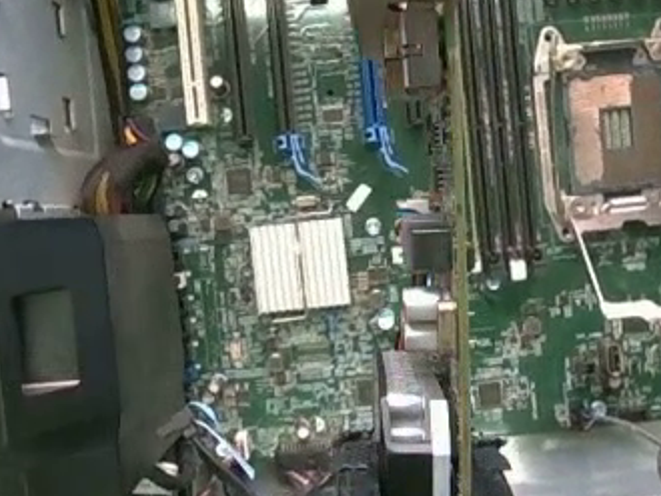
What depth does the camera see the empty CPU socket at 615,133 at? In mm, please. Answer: 371 millimeters
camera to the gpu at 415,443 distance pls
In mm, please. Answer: 130 millimeters
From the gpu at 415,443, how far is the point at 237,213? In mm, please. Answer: 260 millimeters
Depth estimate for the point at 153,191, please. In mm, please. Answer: 345 millimeters
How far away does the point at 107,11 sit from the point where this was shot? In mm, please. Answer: 360 millimeters
